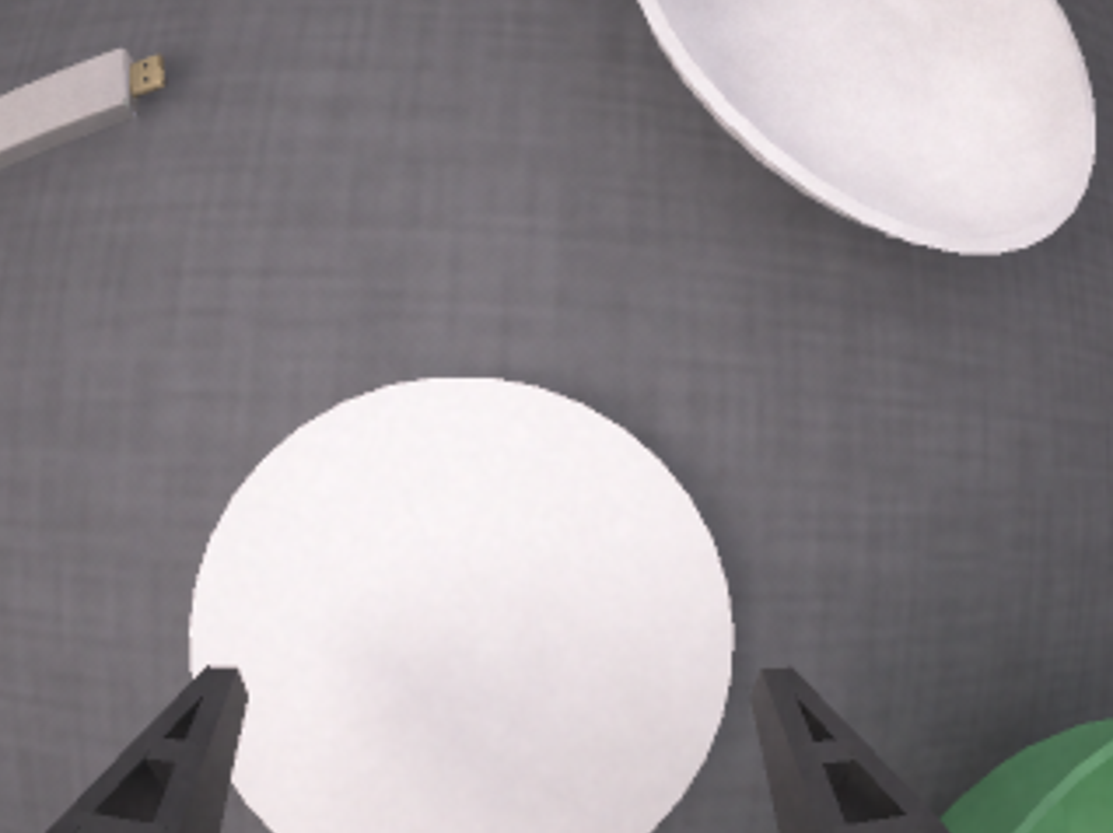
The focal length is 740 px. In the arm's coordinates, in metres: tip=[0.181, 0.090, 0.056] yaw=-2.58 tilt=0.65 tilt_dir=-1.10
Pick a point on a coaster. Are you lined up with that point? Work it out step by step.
Coaster: pixel (467, 638)
Going straight down, the gripper lands at: (490, 658)
Gap right in the image ≈ -0.004 m
Gap up in the image ≈ 0.004 m
Image right, in the arm's axes = (cos(yaw), sin(yaw)) = (cos(-2.58), sin(-2.58)) = (-0.846, -0.533)
Image up, in the arm's axes = (-sin(yaw), cos(yaw)) = (0.533, -0.846)
Move = gap right × image right + gap up × image up = -0.004 × (-0.846, -0.533) + 0.004 × (0.533, -0.846) = (0.006, -0.001) m
New position = tip + move = (0.181, 0.090) + (0.006, -0.001) = (0.187, 0.089) m
Length of the move = √(0.006² + (-0.001)²) = 0.006 m
Lined up (within 0.02 m)? 0.006 < 0.02, so yes
